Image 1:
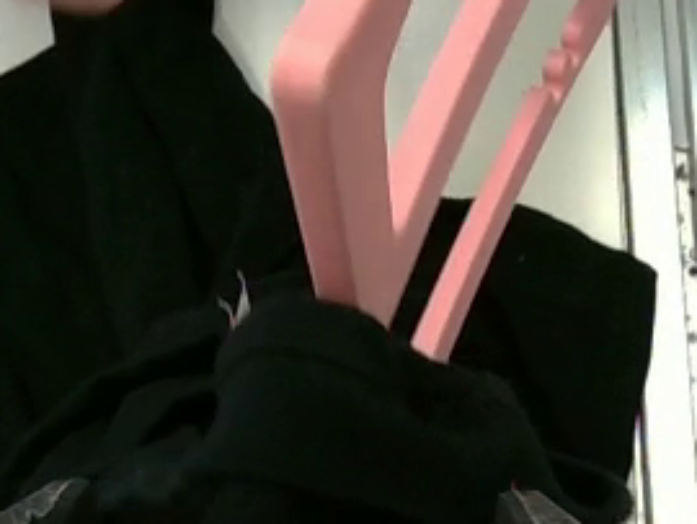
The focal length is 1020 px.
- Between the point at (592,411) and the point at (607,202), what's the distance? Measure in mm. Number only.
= 96
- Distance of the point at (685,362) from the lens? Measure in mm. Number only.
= 440
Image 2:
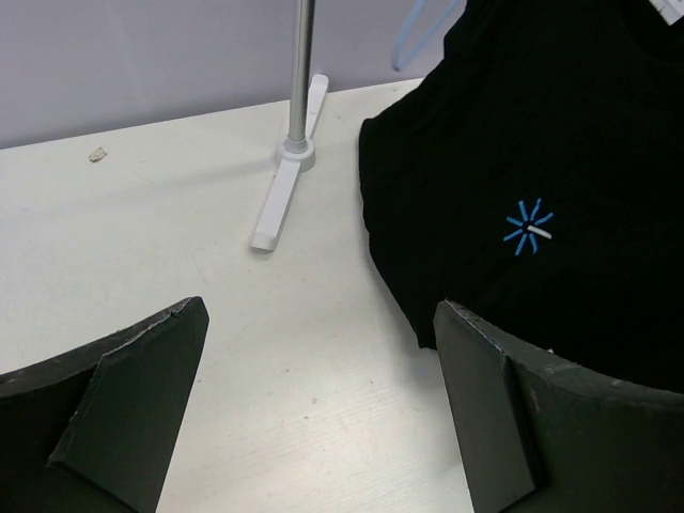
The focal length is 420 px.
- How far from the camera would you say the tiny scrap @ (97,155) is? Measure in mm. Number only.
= 622
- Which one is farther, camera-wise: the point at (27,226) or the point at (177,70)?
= point at (177,70)
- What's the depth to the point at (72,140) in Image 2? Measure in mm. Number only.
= 635
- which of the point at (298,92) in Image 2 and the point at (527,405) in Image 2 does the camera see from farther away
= point at (298,92) in Image 2
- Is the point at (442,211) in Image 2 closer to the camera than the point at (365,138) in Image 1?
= no
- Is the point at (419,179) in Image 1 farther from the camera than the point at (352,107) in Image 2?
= no
